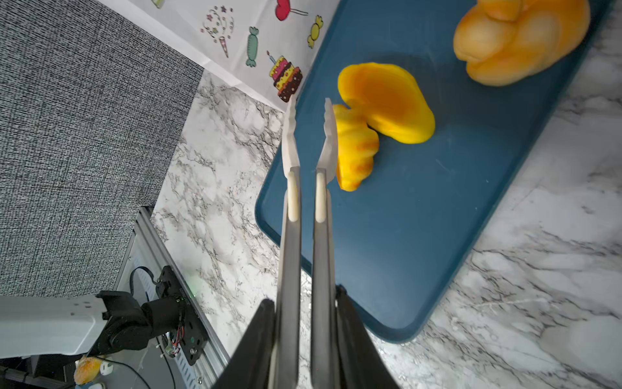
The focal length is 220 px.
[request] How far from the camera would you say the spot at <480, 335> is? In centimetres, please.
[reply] About 20.5 cm from the camera.
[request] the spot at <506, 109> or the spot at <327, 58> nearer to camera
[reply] Going with the spot at <506, 109>.
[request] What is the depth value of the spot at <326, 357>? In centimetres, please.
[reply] It's about 6.9 cm away.
